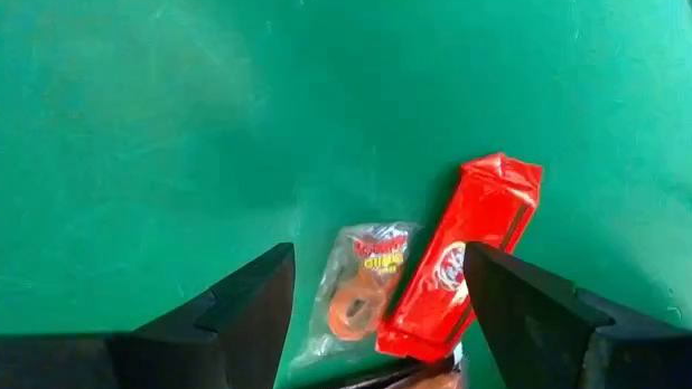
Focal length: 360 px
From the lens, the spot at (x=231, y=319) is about 6 centimetres away.
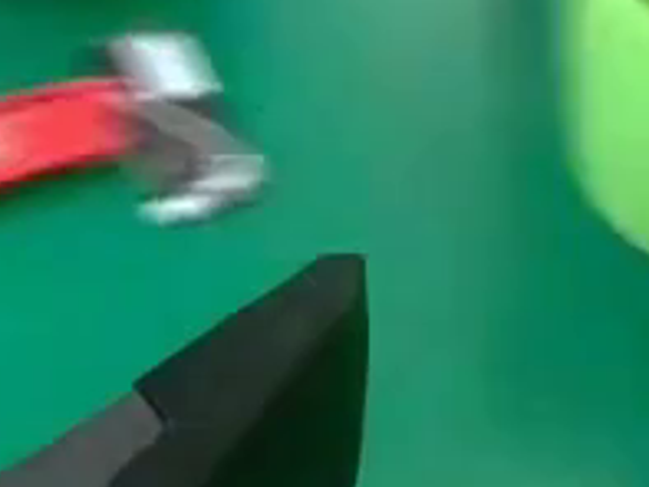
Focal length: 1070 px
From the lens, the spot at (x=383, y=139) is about 37 centimetres away.
